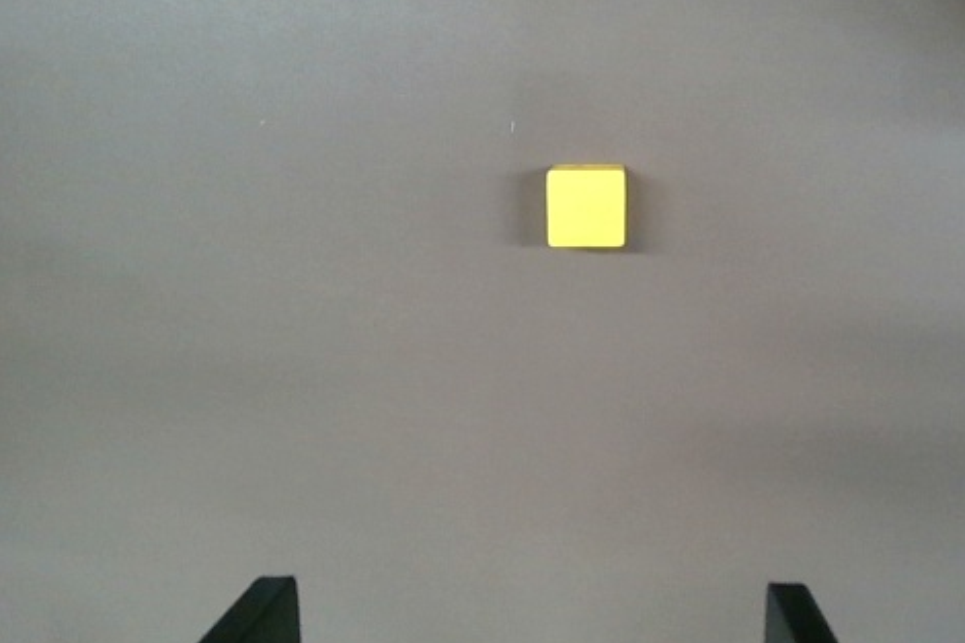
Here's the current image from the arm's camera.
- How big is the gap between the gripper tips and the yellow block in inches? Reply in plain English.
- approx 13.8 inches
